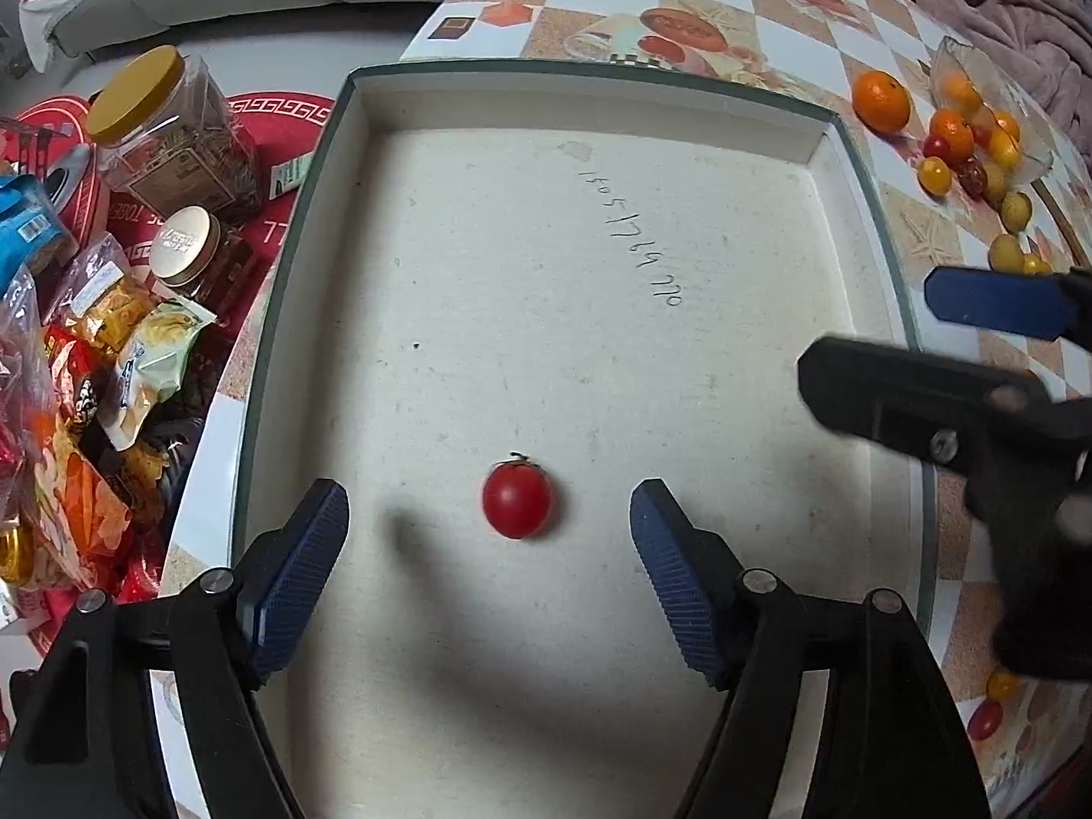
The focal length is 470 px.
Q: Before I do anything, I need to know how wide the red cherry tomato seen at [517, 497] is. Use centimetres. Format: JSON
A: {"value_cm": 2.3}
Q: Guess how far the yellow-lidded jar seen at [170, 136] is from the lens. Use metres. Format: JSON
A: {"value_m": 0.299}
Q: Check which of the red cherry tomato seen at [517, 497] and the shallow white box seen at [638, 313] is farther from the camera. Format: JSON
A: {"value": "shallow white box"}
